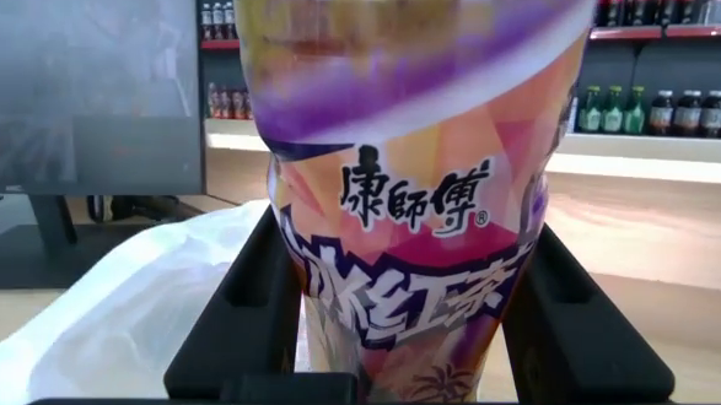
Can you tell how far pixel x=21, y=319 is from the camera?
44.6 cm
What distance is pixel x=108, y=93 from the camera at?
51.5 cm
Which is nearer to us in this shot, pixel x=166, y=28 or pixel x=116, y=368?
pixel x=116, y=368
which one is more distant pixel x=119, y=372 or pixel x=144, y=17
pixel x=144, y=17
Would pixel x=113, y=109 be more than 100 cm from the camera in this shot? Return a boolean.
false
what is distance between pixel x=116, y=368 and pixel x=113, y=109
34.7 cm
